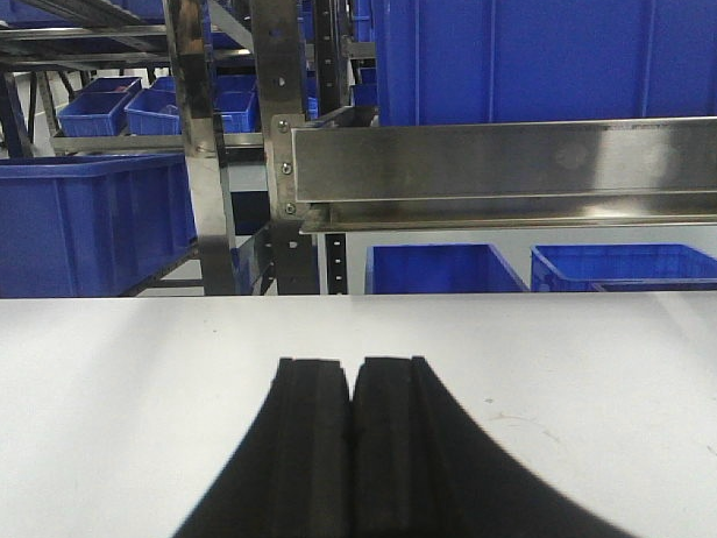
> Depth of the spot at (715, 176) from the viewer?
a. 0.54 meters
b. 0.15 meters
c. 0.08 meters
d. 0.28 meters
a
> Compute the depth of the spot at (235, 277) in camera coordinates.
a. 1.28 meters
b. 0.40 meters
c. 0.72 meters
d. 2.29 meters
c
> Looking at this photo, what's the depth of the spot at (44, 344)?
a. 0.52 meters
b. 0.06 meters
c. 0.25 meters
d. 0.12 meters
a
> Is the spot at (593, 425) or is the spot at (349, 444) the farther one from the camera?
a. the spot at (349, 444)
b. the spot at (593, 425)
b
> Tell me the distance from the viewpoint to the spot at (561, 172).
a. 0.25 meters
b. 0.54 meters
b
> What's the depth to the spot at (23, 151)?
a. 0.77 meters
b. 0.41 meters
c. 1.43 meters
d. 0.22 meters
c
> For the log: distance between the spot at (561, 172) and the spot at (715, 176)?
a. 0.10 meters
b. 0.07 meters
c. 0.05 meters
d. 0.14 meters
d
